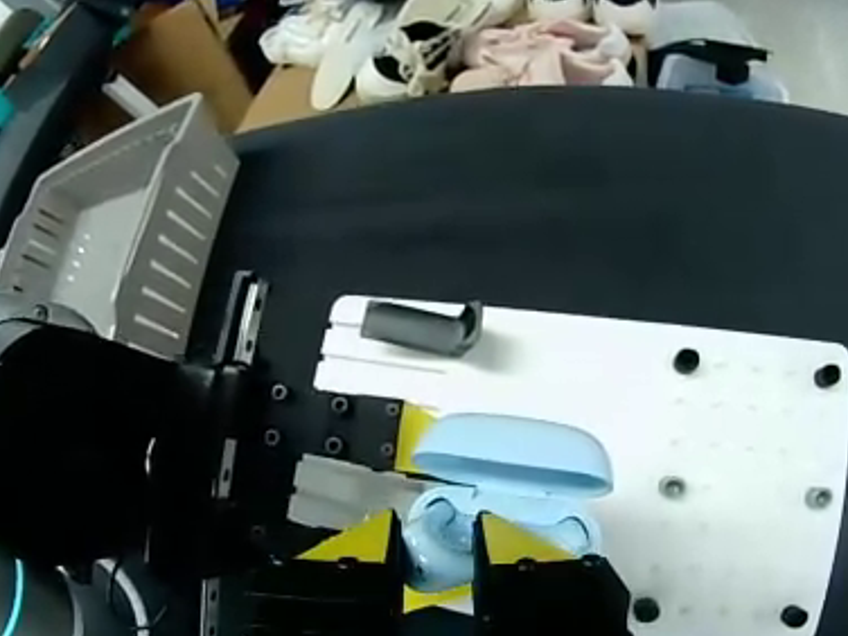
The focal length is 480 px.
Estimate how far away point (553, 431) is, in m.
0.102
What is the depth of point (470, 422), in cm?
10.6
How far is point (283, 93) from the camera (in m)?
0.763
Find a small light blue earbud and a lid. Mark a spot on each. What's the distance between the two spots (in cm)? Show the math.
Small light blue earbud: pixel (445, 549), depth ≈ 10.5 cm
Lid: pixel (513, 454), depth ≈ 10.1 cm
Difference across the image ≈ 2.9 cm
Depth difference = 10.5 − 10.1 = 0.4 cm
Straight-line distance = √(difference across the image² + depth difference²) = √(2.9² + 0.4²) = 2.9 cm
